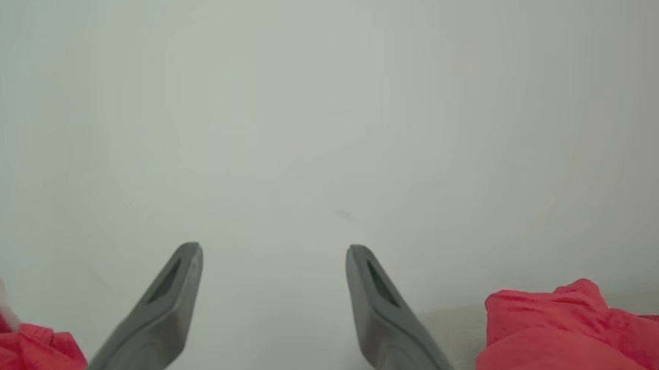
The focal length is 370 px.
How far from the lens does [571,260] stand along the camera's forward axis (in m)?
0.62

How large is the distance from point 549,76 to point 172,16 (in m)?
0.53

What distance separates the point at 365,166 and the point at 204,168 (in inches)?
9.62

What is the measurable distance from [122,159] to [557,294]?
1.866 ft

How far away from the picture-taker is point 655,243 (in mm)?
618

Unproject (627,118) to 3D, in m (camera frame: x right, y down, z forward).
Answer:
(0.419, -0.093, 0.575)

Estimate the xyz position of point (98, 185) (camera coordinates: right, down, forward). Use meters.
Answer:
(-0.365, -0.003, 0.537)

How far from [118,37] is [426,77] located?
0.43 metres

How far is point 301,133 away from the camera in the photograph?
54.8 cm

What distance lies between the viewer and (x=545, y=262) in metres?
0.61

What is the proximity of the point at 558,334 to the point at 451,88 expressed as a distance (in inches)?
14.64

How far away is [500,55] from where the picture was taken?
0.55 m

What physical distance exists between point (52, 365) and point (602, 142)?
704 mm

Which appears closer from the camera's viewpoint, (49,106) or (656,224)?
(49,106)

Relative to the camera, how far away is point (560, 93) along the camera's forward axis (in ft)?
1.85

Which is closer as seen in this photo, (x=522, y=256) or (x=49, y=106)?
(x=49, y=106)

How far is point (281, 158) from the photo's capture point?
1.812 ft

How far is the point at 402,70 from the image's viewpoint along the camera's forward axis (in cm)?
54.3

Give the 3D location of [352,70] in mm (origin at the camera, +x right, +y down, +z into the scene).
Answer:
(27, -158, 538)

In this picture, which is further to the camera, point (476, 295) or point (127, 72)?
point (476, 295)

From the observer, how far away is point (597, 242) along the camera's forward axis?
0.61 m
